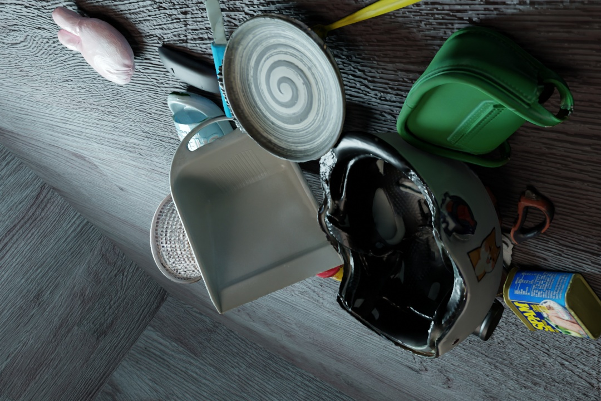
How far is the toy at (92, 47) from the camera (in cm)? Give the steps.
Endpoints: (54, 8), (134, 73)
True span: about 16.9 cm
Span in pixels = sqrt((134 - 54)^2 + (73 - 8)^2) = 103 px
Focal length: about 510 px
Distance = focal length * true span / span in pixels = 510 * 16.9 / 103 = 83.7 cm
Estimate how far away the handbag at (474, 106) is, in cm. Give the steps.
Endpoints: (449, 36), (562, 122)
True span: about 13.1 cm
Span in pixels = sqrt((562 - 449)^2 + (122 - 36)^2) = 142 px
Distance = focal length * true span / span in pixels = 510 * 13.1 / 142 = 47.0 cm
